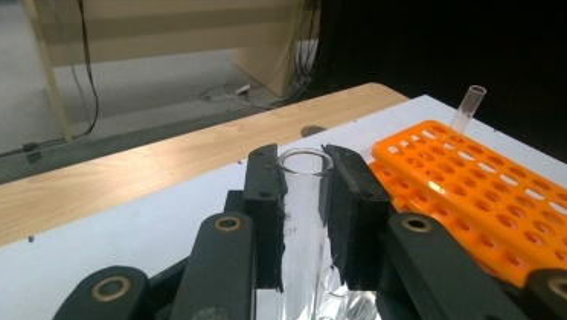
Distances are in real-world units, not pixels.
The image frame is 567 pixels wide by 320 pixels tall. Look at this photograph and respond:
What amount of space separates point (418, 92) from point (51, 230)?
1.254 m

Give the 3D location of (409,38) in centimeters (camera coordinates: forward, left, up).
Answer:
(123.3, -45.5, 44.0)

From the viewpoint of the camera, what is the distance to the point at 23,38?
2175 millimetres

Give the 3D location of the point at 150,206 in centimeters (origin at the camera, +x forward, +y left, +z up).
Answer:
(29.4, 12.2, -4.2)

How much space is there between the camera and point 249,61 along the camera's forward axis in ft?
6.895

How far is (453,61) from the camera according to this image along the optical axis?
3.712 feet

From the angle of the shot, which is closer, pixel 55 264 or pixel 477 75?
pixel 55 264

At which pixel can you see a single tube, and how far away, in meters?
(471,104), 0.327 meters

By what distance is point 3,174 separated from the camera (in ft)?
3.857

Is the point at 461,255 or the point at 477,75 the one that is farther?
the point at 477,75

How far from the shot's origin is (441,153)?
1.178 feet

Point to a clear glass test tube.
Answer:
[301, 221]

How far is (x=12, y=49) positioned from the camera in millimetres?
2025

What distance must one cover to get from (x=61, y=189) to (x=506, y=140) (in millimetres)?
579

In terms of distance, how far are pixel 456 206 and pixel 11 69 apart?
7.707 feet

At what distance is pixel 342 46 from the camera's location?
1.448 metres

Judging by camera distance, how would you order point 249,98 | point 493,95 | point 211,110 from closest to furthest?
point 493,95 → point 211,110 → point 249,98

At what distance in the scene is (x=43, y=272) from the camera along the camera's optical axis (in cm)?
22.9

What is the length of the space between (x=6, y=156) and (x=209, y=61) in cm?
132.3
